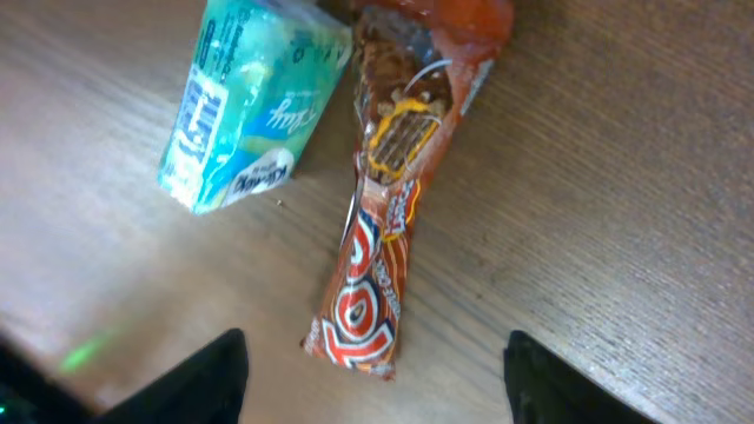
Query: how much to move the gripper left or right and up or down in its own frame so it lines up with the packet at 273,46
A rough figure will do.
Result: Left by 3cm; up by 7cm.
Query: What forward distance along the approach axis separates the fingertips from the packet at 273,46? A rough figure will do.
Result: Roughly 5cm.
